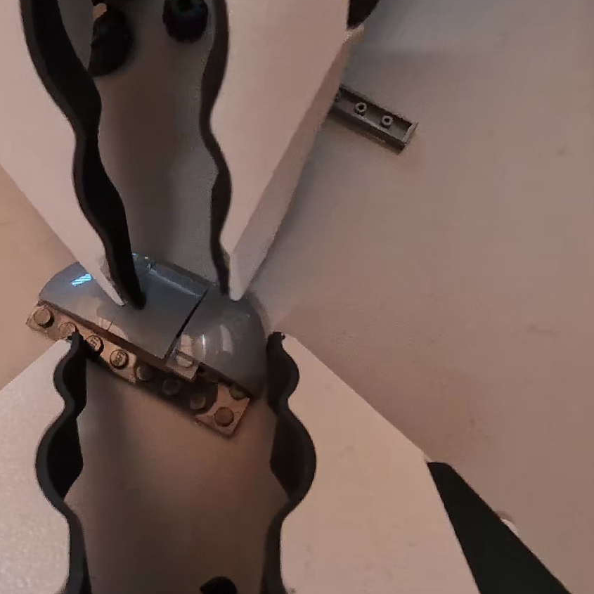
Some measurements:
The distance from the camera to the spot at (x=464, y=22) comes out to 19.6 cm.
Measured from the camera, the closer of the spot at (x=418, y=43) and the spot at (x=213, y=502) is the spot at (x=213, y=502).
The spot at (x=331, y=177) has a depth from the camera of 17.5 cm.
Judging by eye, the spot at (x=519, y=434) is 15.9 cm from the camera.
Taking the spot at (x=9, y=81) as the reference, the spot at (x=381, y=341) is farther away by 6.7 cm.
